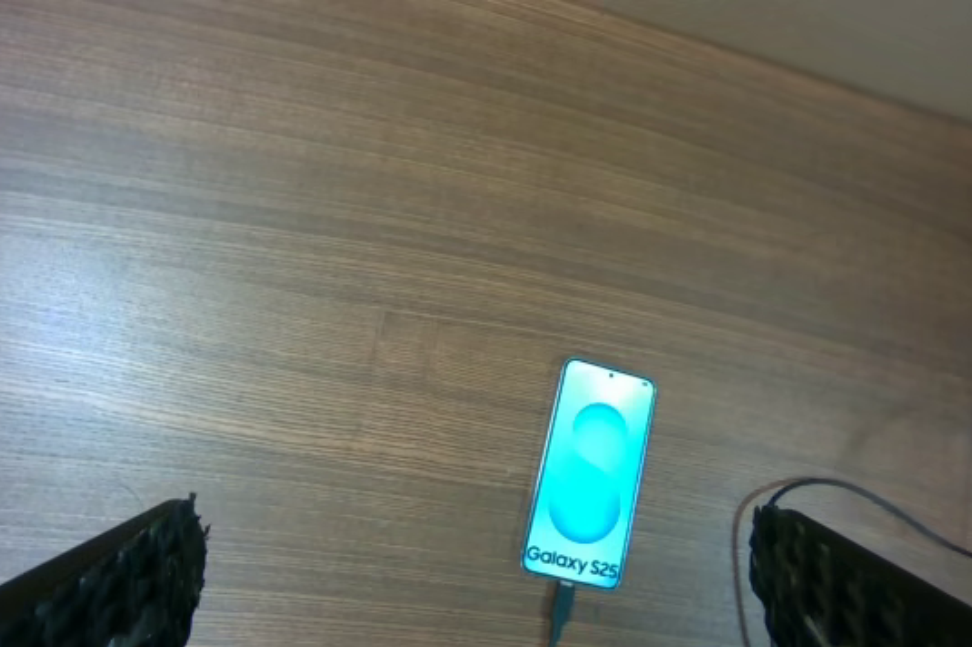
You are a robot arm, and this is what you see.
the phone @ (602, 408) depth (mm): 413
the phone side relative to gripper (left/right): right
